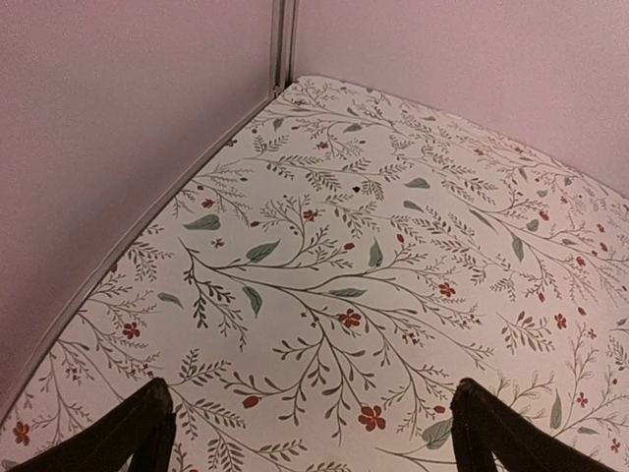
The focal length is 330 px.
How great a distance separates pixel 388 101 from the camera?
48.0 centimetres

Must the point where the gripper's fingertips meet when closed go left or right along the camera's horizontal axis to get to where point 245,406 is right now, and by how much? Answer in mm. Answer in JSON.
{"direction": "left", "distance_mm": 43}

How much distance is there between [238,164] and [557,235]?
1.249 feet

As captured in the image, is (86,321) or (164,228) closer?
(86,321)

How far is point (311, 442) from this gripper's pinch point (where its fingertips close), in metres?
0.12

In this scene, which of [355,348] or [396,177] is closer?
[355,348]

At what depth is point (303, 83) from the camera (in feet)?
1.62

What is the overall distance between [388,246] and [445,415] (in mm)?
151

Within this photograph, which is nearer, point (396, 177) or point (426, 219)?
point (426, 219)

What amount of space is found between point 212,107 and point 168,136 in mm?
87

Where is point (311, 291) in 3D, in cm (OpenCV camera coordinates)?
(0.0, 4.7, 25.6)

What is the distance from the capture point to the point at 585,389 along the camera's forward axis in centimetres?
20.4

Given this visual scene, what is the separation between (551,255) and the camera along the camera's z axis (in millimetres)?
306

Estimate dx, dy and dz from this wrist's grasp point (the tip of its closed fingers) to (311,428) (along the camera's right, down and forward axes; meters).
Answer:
(-0.001, 0.072, 0.095)

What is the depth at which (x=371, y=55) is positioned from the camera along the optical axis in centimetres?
46.9

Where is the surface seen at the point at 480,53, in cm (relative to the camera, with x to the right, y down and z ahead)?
(24.5, -25.7, 39.9)

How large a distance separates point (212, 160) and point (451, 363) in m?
0.30

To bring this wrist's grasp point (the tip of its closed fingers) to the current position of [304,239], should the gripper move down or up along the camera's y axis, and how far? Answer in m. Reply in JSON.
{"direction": "up", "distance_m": 0.045}

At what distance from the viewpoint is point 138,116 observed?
0.29m

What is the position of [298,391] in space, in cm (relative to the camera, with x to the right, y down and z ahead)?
(-0.9, 10.6, 20.3)

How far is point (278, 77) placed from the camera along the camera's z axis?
0.53 metres

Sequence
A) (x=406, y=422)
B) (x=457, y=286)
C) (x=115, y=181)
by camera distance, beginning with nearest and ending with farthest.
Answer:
(x=406, y=422) < (x=457, y=286) < (x=115, y=181)

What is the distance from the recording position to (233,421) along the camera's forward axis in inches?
7.31

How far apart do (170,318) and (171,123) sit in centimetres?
22.4

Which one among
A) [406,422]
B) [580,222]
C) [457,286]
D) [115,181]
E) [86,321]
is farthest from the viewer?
[580,222]

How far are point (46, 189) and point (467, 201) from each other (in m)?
0.41

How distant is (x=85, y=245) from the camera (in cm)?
27.5
